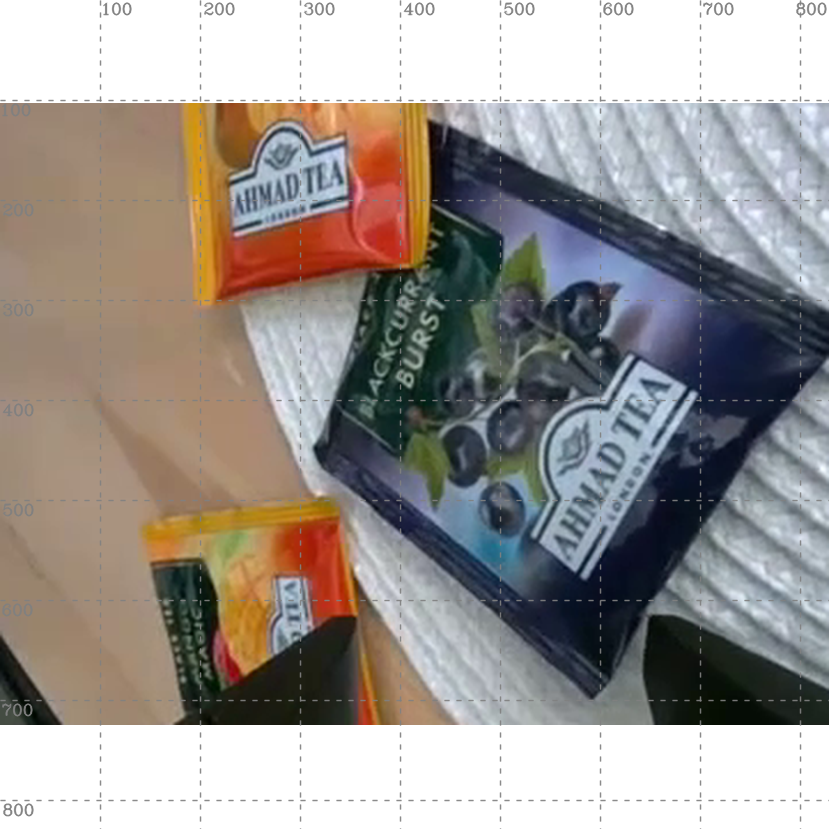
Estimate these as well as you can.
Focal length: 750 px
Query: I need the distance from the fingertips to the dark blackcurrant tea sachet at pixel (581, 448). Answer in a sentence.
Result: From the fingertips, the distance to the dark blackcurrant tea sachet at pixel (581, 448) comes to 3.2 centimeters.
